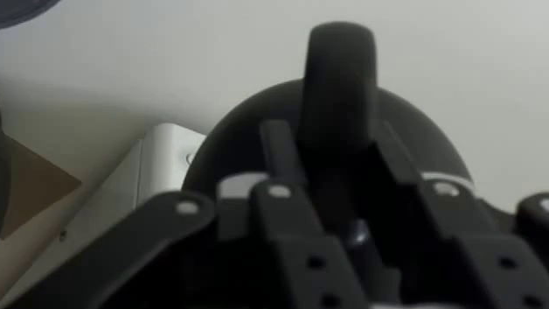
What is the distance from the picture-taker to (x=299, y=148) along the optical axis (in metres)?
0.16

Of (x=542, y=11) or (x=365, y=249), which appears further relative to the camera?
(x=542, y=11)

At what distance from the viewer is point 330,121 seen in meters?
0.15

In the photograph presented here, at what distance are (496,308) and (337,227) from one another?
62 mm

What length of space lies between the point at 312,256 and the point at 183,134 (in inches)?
12.82

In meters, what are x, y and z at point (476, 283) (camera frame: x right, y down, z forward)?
(0.029, 0.018, 0.099)

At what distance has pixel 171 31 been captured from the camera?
0.38 m

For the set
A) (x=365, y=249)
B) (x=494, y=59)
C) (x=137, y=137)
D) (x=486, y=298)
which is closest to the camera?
(x=486, y=298)

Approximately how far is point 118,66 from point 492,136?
10.30 inches

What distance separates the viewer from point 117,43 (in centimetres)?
38.1

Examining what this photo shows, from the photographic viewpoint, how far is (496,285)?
98 mm

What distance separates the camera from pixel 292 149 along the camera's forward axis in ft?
0.50

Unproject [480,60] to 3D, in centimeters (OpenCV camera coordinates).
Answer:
(12.7, -5.9, 41.1)

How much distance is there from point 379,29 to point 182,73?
0.408 ft

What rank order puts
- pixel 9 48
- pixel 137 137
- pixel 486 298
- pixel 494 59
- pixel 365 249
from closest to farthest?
pixel 486 298 → pixel 365 249 → pixel 9 48 → pixel 494 59 → pixel 137 137

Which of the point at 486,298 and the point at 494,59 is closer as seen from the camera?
the point at 486,298

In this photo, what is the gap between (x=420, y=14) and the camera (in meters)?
0.38

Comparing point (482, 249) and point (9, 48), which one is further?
point (9, 48)

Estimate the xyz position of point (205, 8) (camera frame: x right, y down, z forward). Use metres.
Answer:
(-0.040, -0.085, 0.366)

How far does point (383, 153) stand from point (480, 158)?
354mm

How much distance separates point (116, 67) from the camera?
1.297 ft

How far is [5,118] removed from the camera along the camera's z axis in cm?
42.5
